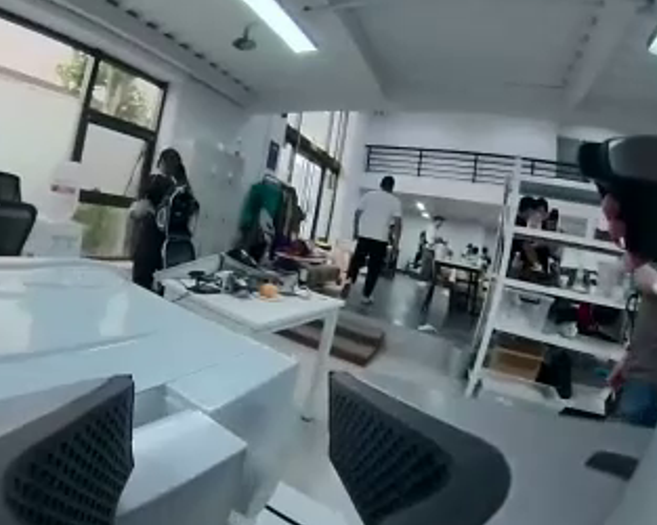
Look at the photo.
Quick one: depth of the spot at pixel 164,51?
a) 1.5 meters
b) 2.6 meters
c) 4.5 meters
b
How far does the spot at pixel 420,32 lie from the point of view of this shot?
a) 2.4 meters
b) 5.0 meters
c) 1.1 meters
a
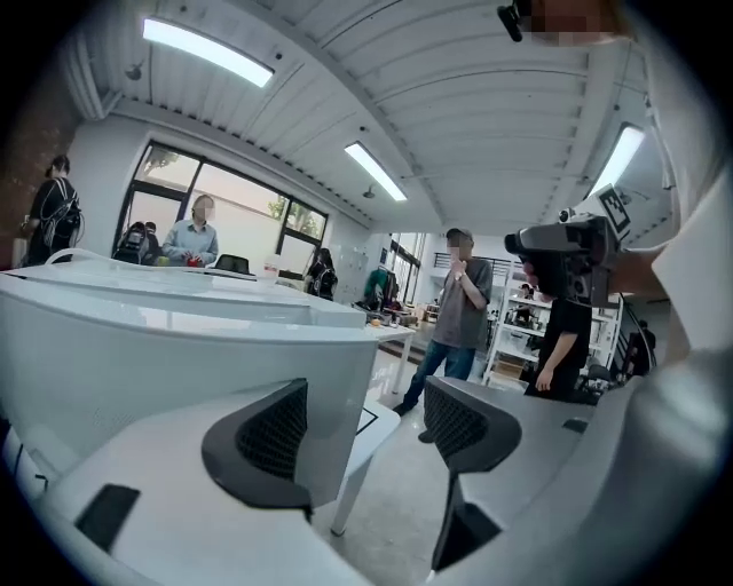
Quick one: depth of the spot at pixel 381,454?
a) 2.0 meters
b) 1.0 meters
b
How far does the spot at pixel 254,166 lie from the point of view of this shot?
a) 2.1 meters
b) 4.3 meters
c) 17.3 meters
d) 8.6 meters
a
